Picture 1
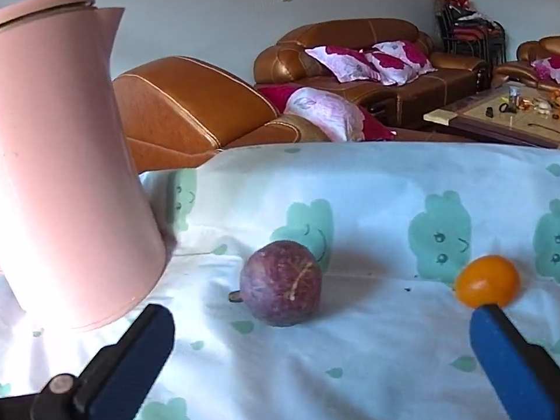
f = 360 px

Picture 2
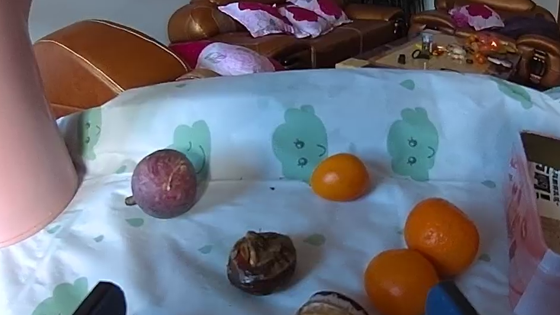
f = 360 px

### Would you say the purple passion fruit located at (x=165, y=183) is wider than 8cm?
no

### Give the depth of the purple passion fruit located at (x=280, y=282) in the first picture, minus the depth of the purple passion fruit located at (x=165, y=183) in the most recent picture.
-4.9cm

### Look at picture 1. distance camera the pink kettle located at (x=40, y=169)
approx. 15.7cm

